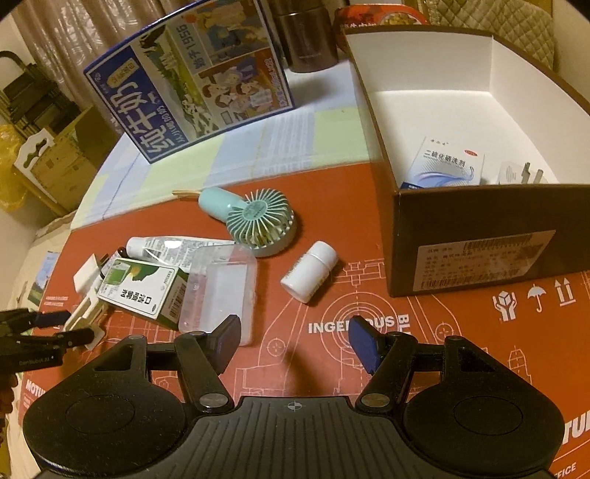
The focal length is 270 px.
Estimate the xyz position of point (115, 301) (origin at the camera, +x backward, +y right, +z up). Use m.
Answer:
(-0.243, -0.187, -0.049)

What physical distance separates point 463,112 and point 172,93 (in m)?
0.43

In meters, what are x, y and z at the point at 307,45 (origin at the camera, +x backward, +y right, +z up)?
(-0.424, 0.027, 0.409)

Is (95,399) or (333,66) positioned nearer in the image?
(95,399)

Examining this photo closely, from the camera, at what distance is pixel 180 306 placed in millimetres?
245

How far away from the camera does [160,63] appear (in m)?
0.29

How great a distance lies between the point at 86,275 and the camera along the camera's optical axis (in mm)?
292

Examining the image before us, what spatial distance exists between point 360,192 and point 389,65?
0.23 metres

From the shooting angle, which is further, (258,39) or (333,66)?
(333,66)

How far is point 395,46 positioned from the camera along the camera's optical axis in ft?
0.96

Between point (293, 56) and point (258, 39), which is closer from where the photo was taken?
point (258, 39)

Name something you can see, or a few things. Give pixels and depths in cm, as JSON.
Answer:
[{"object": "plug", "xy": [524, 175], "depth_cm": 18.7}, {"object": "checked tablecloth", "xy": [236, 136], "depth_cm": 39.6}, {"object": "mint handheld fan", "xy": [254, 221], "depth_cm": 24.5}, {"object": "white pill bottle", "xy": [310, 271], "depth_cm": 21.3}, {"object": "brown open box", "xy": [479, 254], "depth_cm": 14.4}, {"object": "blue milk carton case", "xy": [192, 77], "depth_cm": 32.0}]

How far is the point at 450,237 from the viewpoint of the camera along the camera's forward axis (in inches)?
5.22

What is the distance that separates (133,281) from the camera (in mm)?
251

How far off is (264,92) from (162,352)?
39.5cm

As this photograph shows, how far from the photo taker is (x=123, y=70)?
27.6 cm

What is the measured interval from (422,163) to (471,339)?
15.4 centimetres

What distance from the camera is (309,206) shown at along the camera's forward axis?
0.28m
